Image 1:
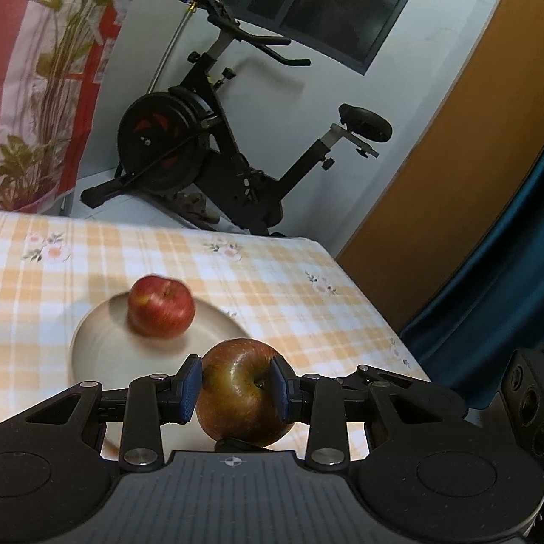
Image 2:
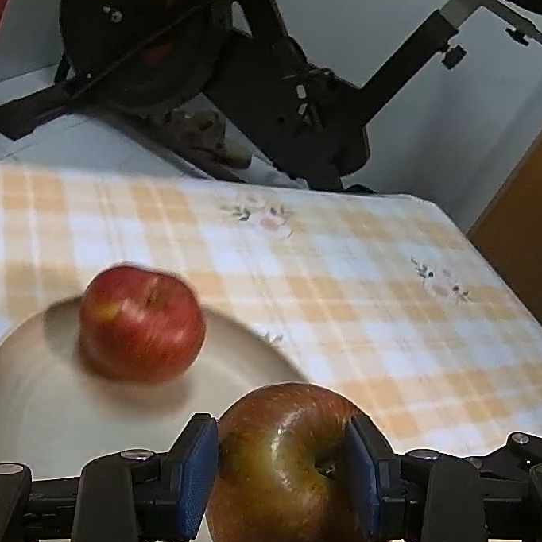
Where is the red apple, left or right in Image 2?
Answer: Left.
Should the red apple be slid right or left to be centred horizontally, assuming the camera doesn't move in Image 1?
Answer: Right.
